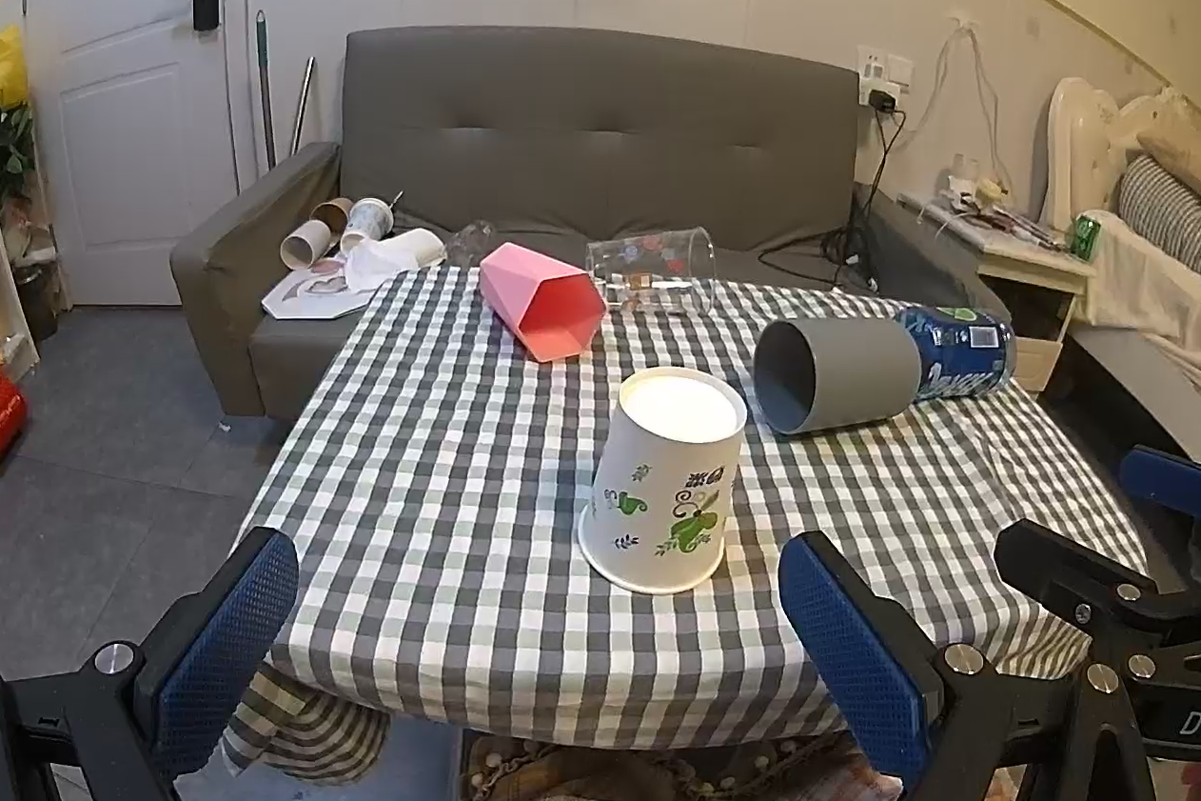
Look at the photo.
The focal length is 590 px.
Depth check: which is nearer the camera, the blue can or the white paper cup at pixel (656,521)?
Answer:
white paper cup
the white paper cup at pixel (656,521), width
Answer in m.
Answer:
0.059
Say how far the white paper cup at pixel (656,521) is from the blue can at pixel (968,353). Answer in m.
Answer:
0.308
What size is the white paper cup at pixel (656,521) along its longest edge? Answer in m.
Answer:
0.101
